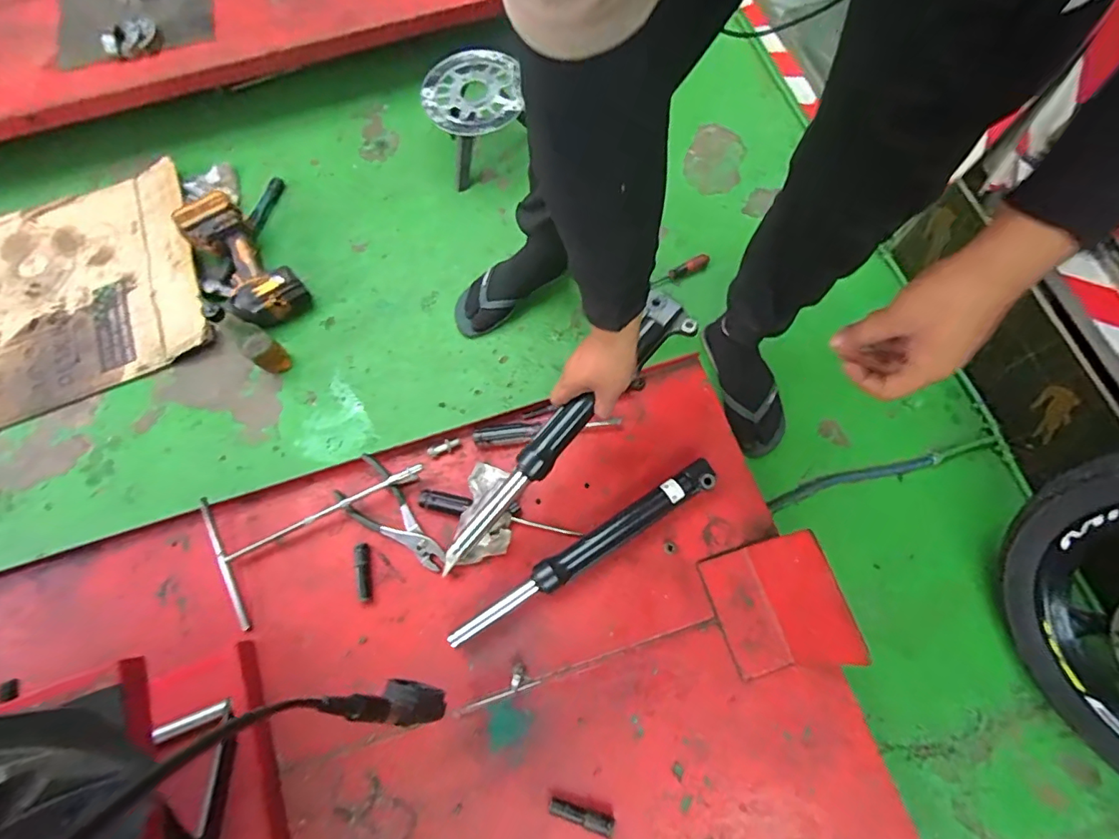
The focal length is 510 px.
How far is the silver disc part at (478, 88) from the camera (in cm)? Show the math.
Opposite edges: (420, 93), (522, 93)
True size ≈ 20.5 cm
Apparent size = 522 − 420 = 102 px
Depth = focal length × true size ÷ apparent size = 510 × 20.5 ÷ 102 = 102.5 cm
